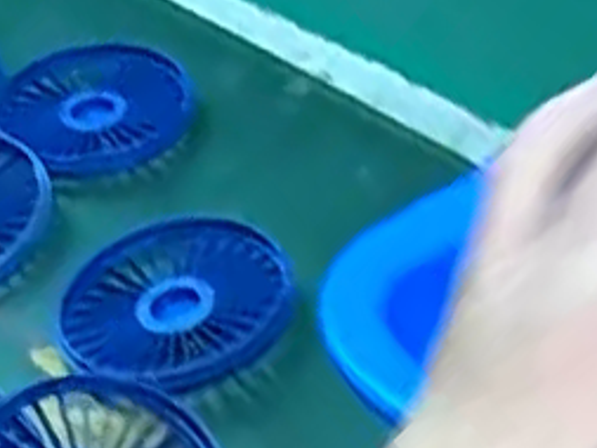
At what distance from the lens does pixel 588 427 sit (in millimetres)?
207

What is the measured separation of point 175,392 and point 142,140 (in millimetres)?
149

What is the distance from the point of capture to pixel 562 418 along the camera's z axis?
0.689ft

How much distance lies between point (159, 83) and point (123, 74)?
0.027m

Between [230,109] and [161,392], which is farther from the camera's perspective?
[230,109]

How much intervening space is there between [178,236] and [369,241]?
0.185 meters

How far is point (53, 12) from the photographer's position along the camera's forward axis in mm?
675

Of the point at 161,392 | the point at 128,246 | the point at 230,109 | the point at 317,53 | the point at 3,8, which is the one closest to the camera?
the point at 161,392

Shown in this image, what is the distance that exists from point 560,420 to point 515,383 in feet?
0.042

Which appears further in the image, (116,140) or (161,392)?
(116,140)

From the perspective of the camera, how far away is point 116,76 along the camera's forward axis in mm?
608

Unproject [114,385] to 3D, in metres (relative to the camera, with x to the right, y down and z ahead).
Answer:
(-0.063, 0.055, 0.451)

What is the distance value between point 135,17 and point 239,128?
8.9cm

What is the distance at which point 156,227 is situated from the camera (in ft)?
1.743

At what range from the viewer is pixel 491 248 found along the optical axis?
0.814ft

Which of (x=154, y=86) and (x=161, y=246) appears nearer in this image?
(x=161, y=246)

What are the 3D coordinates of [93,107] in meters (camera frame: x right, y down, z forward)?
(-0.092, -0.052, 0.589)

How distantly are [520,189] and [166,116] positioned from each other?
13.35 inches

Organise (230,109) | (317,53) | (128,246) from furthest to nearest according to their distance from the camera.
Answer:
(317,53) > (230,109) > (128,246)

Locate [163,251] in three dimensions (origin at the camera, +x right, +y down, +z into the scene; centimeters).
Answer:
(-5.3, 1.1, 52.3)

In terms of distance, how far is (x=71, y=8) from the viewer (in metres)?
0.657

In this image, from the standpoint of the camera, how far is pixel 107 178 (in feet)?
1.838

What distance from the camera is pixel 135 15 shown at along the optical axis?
2.053ft
